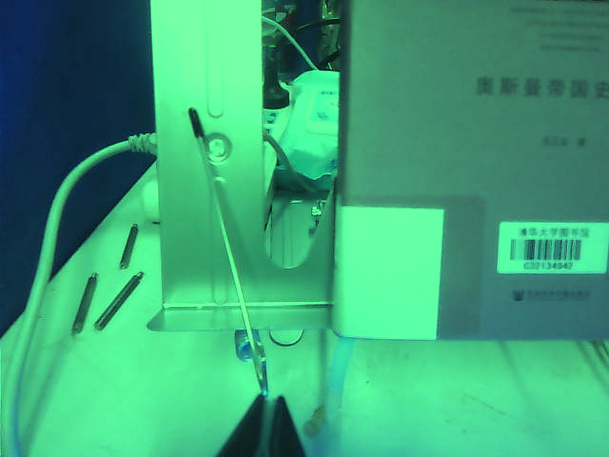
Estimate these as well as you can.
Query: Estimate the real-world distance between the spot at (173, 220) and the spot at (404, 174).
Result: Around 82 mm
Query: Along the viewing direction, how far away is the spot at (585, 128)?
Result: Around 136 mm
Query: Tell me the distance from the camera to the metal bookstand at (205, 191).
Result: Around 154 mm
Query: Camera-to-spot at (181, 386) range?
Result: Around 226 mm
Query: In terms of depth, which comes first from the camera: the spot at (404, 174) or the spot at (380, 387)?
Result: The spot at (404, 174)
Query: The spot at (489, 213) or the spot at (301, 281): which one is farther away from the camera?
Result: The spot at (301, 281)
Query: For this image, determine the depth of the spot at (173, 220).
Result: Around 154 mm
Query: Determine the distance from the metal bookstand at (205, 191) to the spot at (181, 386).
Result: Around 123 mm
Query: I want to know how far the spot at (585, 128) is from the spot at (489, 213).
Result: Around 39 mm
